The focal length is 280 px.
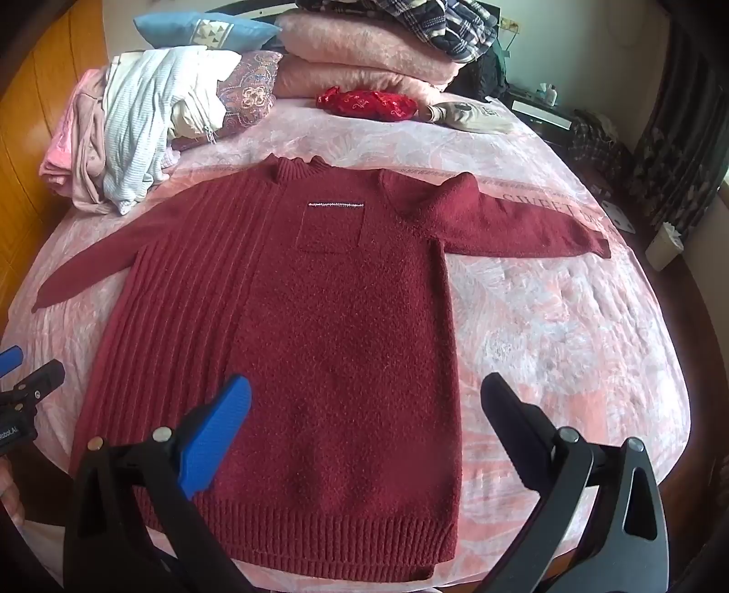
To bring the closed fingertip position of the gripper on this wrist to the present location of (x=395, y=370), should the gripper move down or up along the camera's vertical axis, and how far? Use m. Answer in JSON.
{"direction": "down", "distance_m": 0.034}

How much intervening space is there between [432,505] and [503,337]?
0.672 ft

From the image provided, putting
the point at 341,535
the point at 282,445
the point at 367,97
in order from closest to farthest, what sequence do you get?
the point at 341,535 < the point at 282,445 < the point at 367,97

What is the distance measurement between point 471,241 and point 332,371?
26.0 centimetres

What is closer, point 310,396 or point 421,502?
point 421,502

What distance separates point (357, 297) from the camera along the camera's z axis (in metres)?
0.322

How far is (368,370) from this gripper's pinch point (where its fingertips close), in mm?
149

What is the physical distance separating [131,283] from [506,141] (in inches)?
36.58

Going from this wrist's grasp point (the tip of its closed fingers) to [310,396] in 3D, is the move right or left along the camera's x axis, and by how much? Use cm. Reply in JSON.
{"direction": "left", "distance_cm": 5.5}

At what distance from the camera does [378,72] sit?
2.144 ft

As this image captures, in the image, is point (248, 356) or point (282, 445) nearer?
point (282, 445)

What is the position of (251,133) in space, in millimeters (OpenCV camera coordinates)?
(-310, -447, 614)

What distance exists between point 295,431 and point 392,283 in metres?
0.197

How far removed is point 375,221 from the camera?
0.391 meters

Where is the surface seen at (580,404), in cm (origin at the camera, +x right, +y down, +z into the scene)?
(26.6, 13.1, 25.4)

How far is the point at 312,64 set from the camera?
66.9 cm

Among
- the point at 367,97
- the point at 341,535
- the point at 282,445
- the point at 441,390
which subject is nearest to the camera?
the point at 341,535

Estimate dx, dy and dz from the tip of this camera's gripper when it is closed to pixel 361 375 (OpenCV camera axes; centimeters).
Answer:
(-0.5, 3.9, 14.2)

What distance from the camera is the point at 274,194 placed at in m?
0.427

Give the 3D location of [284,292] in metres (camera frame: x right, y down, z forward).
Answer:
(-0.098, -0.008, 0.324)

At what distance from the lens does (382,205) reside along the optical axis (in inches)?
16.14

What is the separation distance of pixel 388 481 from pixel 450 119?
81.0cm

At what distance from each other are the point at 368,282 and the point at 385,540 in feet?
0.920

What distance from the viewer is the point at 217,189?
1.447 ft

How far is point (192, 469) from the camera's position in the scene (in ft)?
0.198

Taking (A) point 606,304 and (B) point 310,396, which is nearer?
(B) point 310,396

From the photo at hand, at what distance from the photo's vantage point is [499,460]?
0.227 metres
